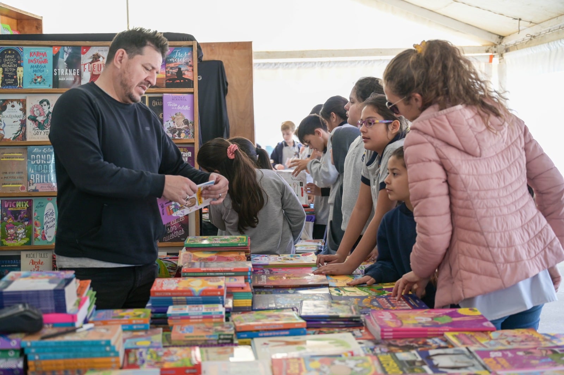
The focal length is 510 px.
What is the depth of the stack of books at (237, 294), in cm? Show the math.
Endpoints: (238, 276), (238, 312)
True size ≈ 11.3 cm
Apparent size = 312 - 276 = 36 px
Depth = focal length × true size / apparent size = 510 × 11.3 / 36 = 160.1 cm
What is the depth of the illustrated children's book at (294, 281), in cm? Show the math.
Endpoints: (252, 281), (327, 280)
True size ≈ 28.6 cm
Apparent size = √((327 - 252)² + (281 - 280)²) = 75 px
Depth = focal length × true size / apparent size = 510 × 28.6 / 75 = 194.5 cm
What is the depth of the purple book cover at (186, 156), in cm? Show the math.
Endpoints: (192, 144), (192, 167)
True size ≈ 16.2 cm
Apparent size = 167 - 144 = 23 px
Depth = focal length × true size / apparent size = 510 × 16.2 / 23 = 359.2 cm
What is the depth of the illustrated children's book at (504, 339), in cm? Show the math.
Endpoints: (448, 341), (563, 337)
True size ≈ 30.4 cm
Apparent size = √((563 - 448)² + (341 - 337)²) = 115 px
Depth = focal length × true size / apparent size = 510 × 30.4 / 115 = 134.8 cm
